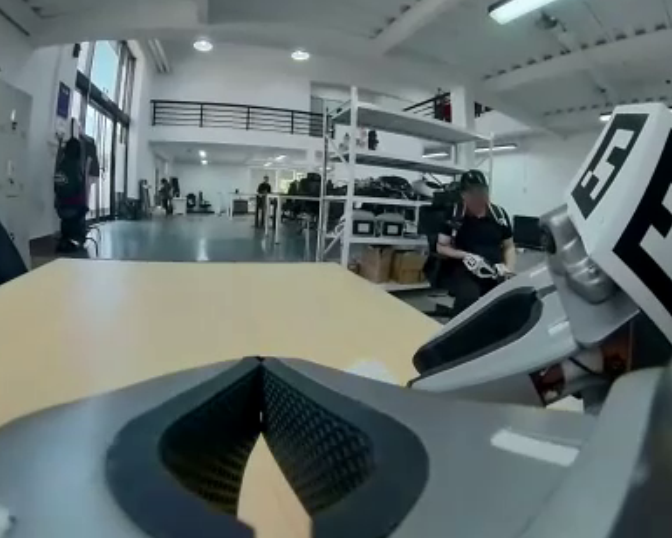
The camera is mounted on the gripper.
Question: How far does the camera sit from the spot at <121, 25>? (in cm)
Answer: Looks like 121.8 centimeters.

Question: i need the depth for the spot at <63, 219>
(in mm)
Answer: It's roughly 1720 millimeters from the lens.

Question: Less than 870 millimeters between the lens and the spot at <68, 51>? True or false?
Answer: False

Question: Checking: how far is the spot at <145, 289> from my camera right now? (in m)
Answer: Somewhere near 0.521 meters.

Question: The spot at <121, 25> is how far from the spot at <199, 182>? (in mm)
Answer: roughly 3146 millimeters

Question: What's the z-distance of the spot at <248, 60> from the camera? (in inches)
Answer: Around 144.4 inches.

